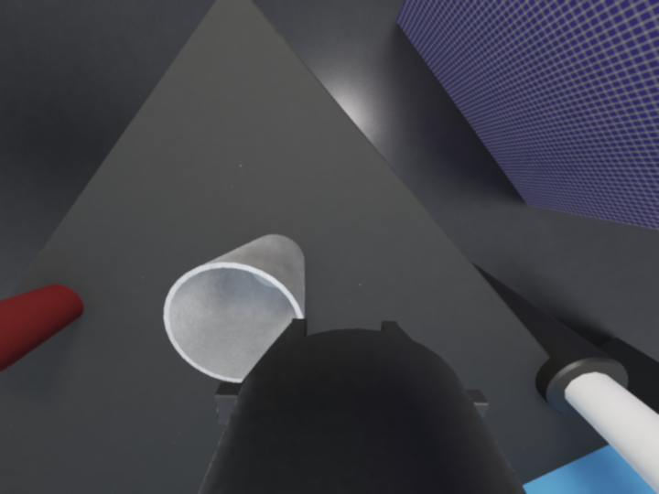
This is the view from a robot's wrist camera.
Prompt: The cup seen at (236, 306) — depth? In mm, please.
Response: 223 millimetres

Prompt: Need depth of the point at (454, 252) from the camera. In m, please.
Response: 0.257 metres

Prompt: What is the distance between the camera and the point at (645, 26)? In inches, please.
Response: 11.9 inches

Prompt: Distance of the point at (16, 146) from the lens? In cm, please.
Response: 81.2 centimetres

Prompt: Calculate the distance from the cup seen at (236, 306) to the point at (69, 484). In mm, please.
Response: 502 millimetres

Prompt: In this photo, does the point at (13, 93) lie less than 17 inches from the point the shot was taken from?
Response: no

